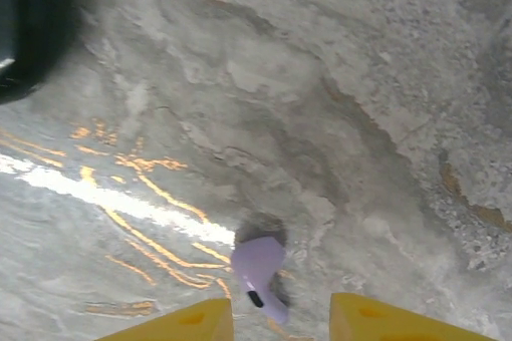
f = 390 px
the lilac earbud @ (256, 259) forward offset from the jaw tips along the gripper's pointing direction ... 2.7 cm
